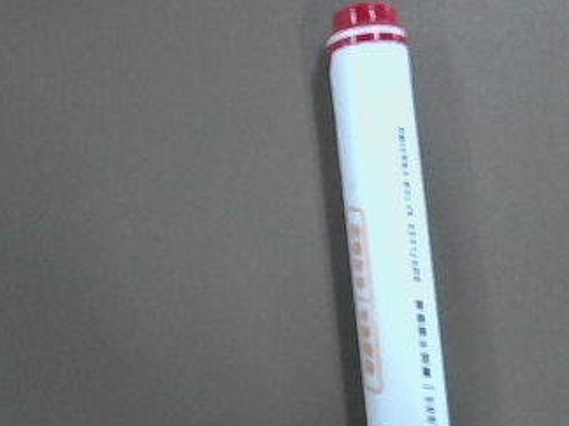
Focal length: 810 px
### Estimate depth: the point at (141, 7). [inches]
6.5

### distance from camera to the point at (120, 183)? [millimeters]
163

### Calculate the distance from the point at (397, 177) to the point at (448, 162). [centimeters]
2.2

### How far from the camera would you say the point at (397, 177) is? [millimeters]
146

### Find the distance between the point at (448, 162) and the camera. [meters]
0.163

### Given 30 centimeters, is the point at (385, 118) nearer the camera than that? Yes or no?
yes

